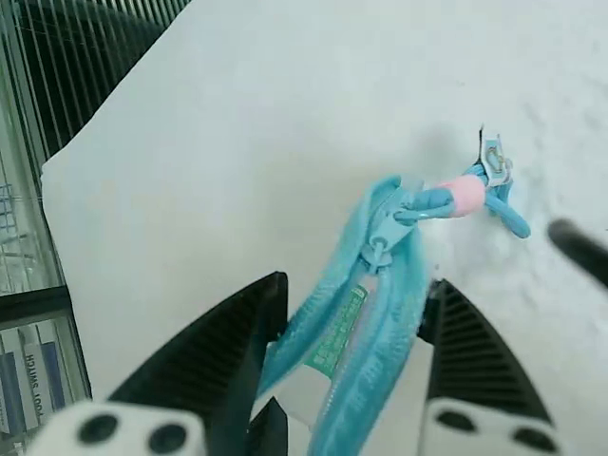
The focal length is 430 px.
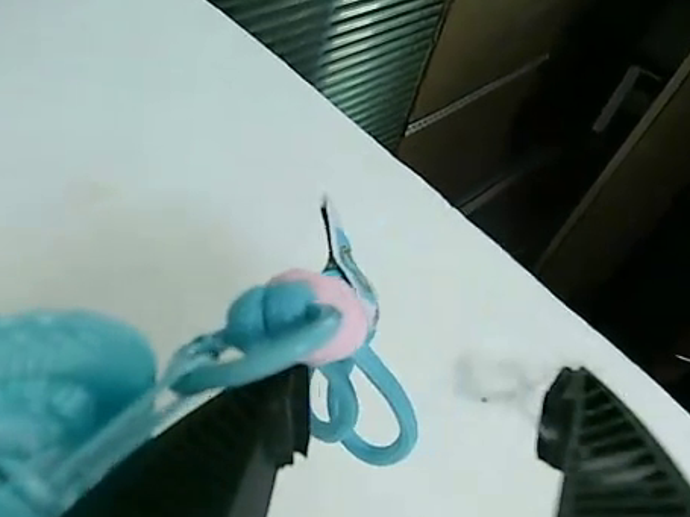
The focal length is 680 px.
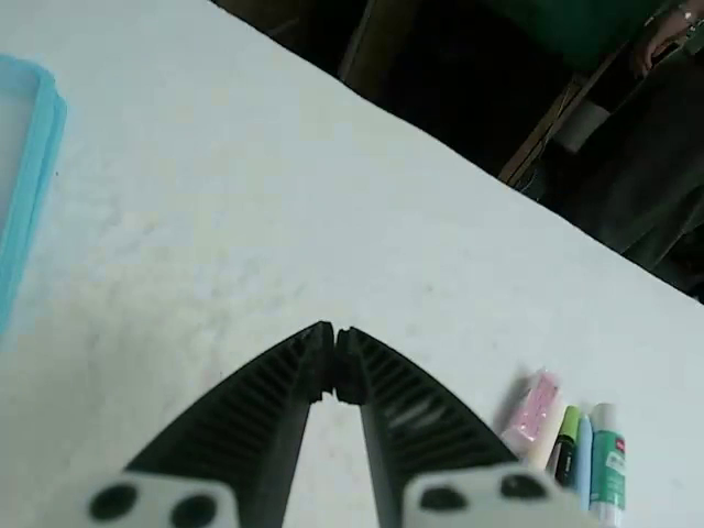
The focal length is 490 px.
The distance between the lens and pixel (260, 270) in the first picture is 39.8cm.
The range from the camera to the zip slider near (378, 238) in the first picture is 14.5cm.
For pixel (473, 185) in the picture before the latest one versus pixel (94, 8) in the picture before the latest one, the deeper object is pixel (473, 185) in the picture before the latest one.
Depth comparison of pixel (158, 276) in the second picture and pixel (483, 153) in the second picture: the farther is pixel (483, 153) in the second picture.
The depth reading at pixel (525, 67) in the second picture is 157.2cm.
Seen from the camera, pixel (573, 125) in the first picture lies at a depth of 24.4cm.
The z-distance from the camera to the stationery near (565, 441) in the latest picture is 31.2cm.
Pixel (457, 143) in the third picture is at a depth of 140.5cm.
